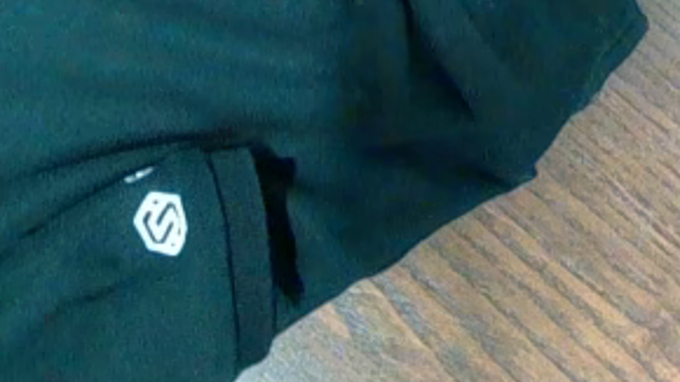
range to pixel column 158, row 139: 26.2 centimetres
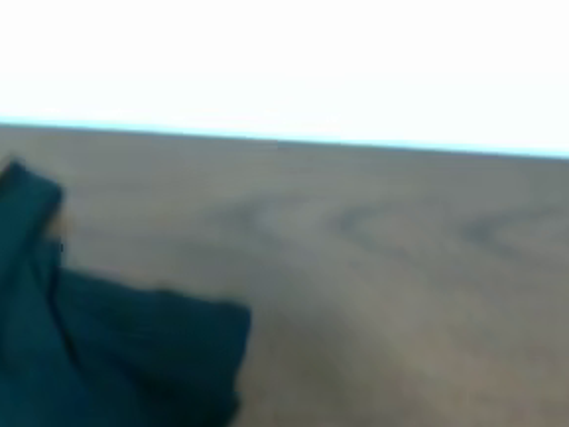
range to pixel column 331, row 339: 45.5 centimetres
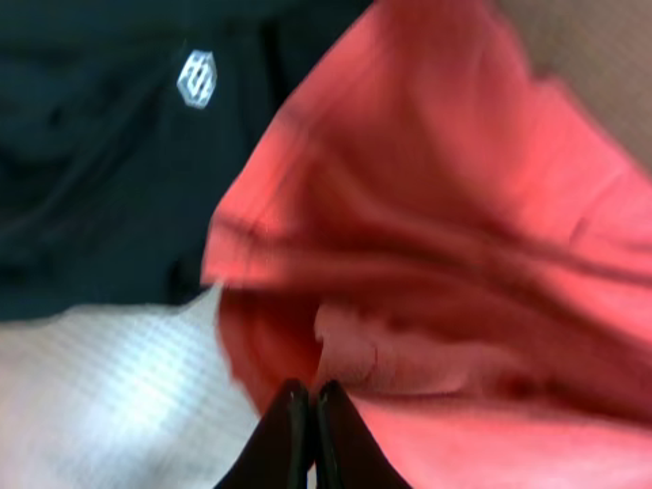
range to pixel column 314, row 201: 21.2 centimetres
